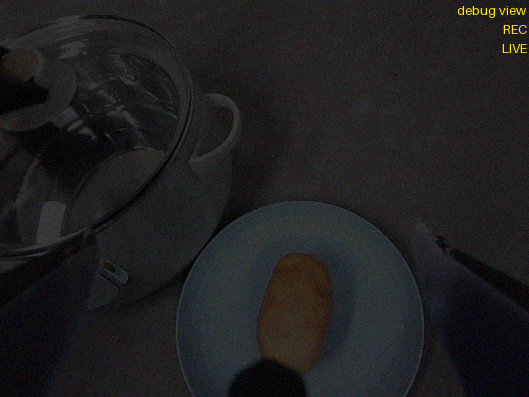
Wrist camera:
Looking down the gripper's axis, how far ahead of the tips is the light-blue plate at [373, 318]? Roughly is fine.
Roughly 18 centimeters

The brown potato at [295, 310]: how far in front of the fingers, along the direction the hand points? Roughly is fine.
Roughly 16 centimeters

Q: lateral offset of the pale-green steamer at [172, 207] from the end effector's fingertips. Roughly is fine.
7 centimeters to the left

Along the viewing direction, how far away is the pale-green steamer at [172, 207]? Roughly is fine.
Roughly 36 centimeters

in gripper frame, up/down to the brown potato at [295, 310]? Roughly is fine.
16 centimeters down

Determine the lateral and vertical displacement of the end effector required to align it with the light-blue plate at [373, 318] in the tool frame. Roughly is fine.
9 centimeters to the right; 19 centimeters down

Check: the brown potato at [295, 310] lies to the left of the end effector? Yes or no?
No

